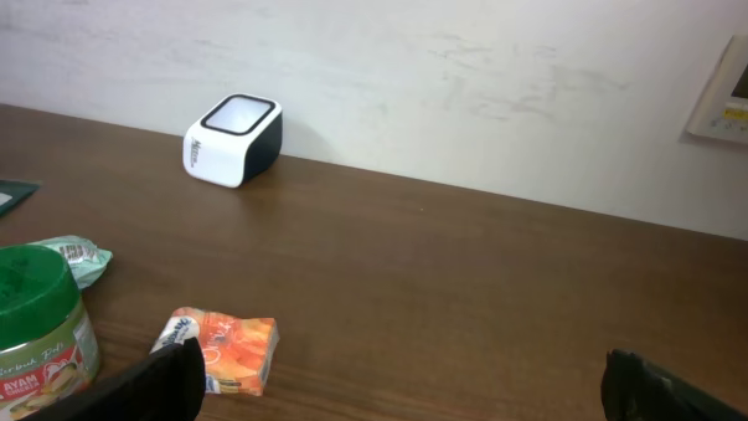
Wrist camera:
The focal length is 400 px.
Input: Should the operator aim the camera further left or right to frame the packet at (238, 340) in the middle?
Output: Left
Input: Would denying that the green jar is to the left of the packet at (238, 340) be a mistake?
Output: Yes
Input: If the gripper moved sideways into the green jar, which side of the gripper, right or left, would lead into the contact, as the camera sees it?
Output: Left
